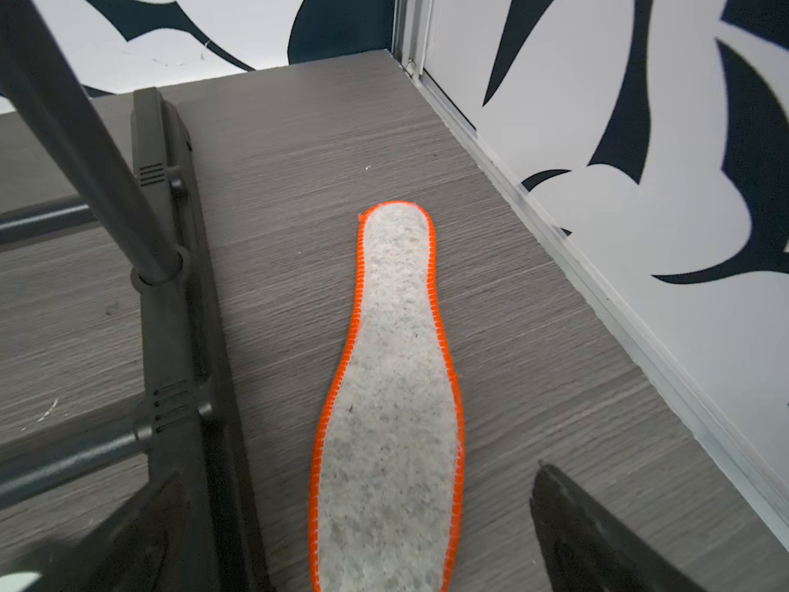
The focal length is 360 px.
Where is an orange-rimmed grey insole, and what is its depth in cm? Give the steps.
Position in the image: (388, 398)
Edges: (328, 395), (461, 403)
Size in pixels = sqrt((461 - 328)^2 + (403 - 395)^2) = 133 px
Physical size ≈ 7.2 cm
Depth = focal length * physical size / size in pixels = 360 * 7.2 / 133 = 19.5 cm
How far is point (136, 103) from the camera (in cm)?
28.1
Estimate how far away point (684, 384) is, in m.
0.250
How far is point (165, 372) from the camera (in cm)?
16.8
